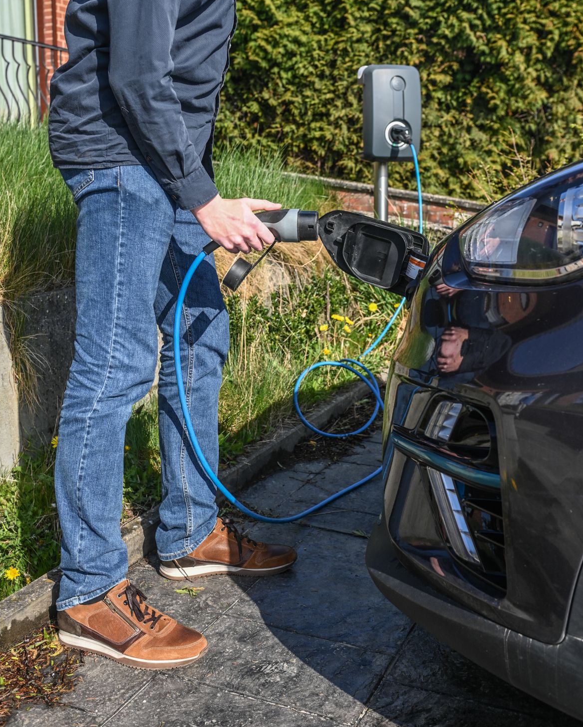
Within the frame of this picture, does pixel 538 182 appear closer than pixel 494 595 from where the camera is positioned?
No

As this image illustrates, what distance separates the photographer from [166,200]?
81.4 inches

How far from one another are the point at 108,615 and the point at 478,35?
6.81 metres

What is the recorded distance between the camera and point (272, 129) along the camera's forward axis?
827cm

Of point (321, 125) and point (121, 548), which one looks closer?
point (121, 548)

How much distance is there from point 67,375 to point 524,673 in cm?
234

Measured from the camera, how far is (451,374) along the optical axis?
5.00 feet

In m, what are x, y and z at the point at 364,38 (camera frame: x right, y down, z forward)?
(0.72, -3.22, 7.72)

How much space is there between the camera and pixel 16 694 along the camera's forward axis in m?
1.98

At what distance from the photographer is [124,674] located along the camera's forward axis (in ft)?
6.82

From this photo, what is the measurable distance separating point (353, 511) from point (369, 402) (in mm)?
1295

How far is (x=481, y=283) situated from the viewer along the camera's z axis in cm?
159

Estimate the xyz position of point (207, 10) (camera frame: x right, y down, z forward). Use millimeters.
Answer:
(-219, -920, 2029)

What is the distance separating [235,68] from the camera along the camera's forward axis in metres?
8.32

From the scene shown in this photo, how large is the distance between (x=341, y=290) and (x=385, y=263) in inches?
109

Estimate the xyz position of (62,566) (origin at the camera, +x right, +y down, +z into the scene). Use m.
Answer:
(-0.63, 0.56, 2.14)

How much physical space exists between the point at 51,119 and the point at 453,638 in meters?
1.62

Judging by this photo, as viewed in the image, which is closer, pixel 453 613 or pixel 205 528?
pixel 453 613

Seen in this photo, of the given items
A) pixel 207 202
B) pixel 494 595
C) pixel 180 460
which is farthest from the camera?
pixel 180 460

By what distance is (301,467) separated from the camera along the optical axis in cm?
345

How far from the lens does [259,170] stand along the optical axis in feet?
17.3

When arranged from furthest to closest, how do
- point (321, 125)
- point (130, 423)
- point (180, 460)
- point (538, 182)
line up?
1. point (321, 125)
2. point (130, 423)
3. point (180, 460)
4. point (538, 182)

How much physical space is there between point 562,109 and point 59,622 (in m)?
6.68
